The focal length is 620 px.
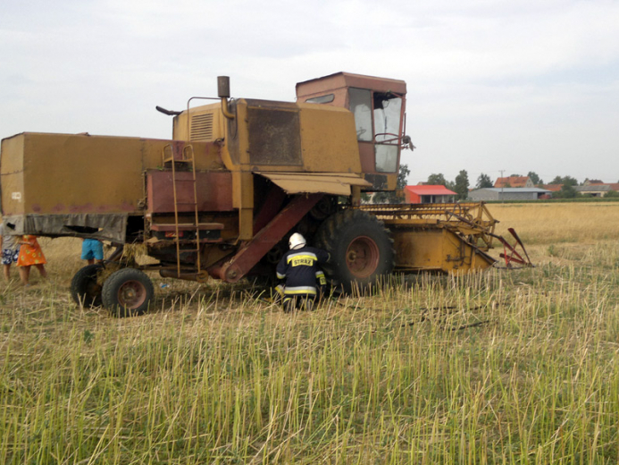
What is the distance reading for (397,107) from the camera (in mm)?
9292

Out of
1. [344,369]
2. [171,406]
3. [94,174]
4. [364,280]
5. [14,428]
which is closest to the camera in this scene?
[14,428]

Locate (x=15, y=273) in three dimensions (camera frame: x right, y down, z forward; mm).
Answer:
(-4954, 685, 10644)

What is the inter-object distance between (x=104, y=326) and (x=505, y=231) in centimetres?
1456

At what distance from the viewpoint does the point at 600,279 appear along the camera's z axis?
9166 mm

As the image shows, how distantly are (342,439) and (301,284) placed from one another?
3.89m

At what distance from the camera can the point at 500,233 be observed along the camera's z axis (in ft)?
58.9

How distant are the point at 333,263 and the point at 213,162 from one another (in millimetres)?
1962

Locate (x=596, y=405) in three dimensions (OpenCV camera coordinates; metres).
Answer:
(1.79, 1.08, 3.85)

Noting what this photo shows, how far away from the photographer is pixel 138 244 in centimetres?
730

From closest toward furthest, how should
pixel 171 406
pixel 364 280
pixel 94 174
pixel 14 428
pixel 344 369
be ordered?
pixel 14 428, pixel 171 406, pixel 344 369, pixel 94 174, pixel 364 280

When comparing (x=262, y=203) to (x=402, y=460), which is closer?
(x=402, y=460)

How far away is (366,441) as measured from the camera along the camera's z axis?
3.56m

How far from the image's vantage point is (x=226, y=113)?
7.50 m

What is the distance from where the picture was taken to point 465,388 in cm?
412

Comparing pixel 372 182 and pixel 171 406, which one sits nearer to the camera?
pixel 171 406

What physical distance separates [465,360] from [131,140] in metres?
4.54

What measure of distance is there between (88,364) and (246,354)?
1.22m

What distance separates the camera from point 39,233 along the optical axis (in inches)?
270

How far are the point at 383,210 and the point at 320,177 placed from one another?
2.08m

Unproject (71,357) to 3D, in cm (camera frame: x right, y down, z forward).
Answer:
(-178, 93, 471)

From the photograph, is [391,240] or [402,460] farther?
[391,240]

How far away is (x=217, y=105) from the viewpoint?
7.83m
